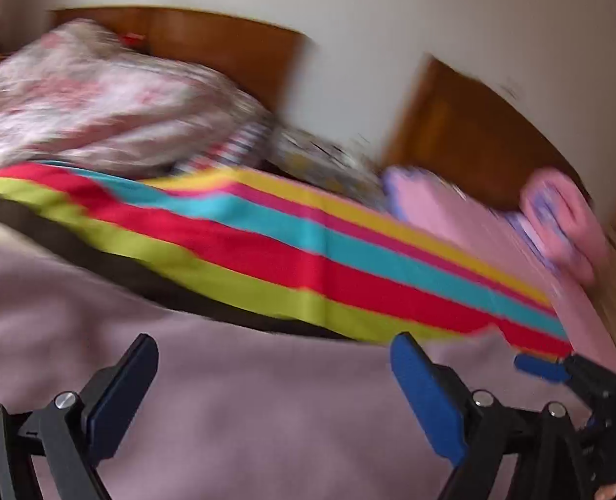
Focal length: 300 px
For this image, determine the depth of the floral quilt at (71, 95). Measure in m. 0.805 m.
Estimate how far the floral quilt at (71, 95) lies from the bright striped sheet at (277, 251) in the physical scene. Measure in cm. 117.4 cm
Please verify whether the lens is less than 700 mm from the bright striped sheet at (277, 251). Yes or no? Yes.
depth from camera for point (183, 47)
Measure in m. 1.152 m.
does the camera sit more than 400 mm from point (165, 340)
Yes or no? No.
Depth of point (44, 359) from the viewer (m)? It's 0.127 m away.
